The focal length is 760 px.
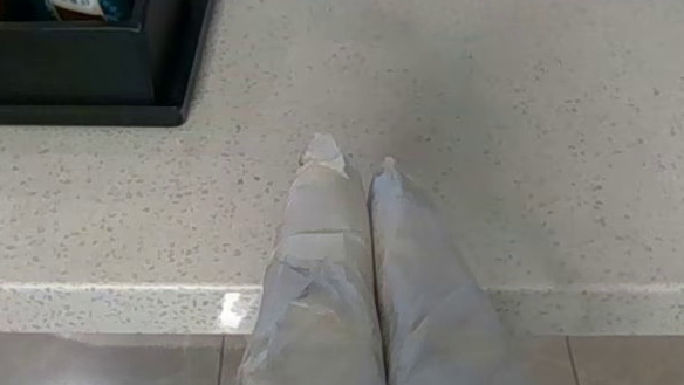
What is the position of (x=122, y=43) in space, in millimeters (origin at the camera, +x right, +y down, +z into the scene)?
(-111, -75, 383)

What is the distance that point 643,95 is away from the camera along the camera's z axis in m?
0.414

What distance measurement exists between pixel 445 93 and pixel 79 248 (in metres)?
0.208

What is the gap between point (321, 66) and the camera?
17.27 inches

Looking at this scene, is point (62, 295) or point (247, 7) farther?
point (247, 7)

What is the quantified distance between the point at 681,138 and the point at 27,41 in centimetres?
33.4

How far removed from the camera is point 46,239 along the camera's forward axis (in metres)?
0.351

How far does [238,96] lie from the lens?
42.2 centimetres

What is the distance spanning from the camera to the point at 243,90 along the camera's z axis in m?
0.425

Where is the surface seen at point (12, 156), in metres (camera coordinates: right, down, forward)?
(-0.173, -0.019, 0.390)

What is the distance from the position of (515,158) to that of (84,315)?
0.220 m

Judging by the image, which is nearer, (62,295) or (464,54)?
(62,295)

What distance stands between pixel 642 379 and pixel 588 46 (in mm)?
1073

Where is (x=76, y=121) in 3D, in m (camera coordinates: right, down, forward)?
(-0.143, -0.038, 0.405)

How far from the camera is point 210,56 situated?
44.7cm

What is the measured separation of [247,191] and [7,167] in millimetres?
128

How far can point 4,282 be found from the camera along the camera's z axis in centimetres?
33.4

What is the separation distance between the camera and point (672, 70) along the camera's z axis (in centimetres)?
42.9

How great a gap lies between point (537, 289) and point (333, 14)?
0.754ft

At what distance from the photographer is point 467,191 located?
366 mm
